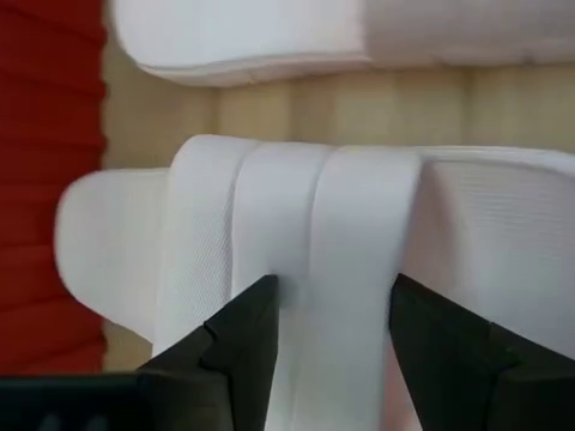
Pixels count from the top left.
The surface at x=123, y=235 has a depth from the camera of 0.167 metres.
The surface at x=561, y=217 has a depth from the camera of 0.092 metres.
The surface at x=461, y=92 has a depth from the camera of 0.133 metres.
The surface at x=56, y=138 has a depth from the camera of 0.197 metres.
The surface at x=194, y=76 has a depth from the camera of 0.170 metres.
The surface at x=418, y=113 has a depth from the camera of 0.141 metres.
